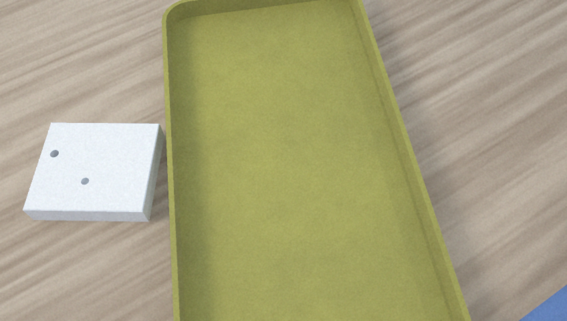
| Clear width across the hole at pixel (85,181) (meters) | 0.004 |
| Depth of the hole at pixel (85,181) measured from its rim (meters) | 0.003 |
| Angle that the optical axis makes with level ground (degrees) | 59 |
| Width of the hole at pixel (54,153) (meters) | 0.005 |
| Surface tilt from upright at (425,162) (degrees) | 90 |
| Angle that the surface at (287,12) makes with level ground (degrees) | 0 |
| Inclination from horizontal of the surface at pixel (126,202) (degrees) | 0 |
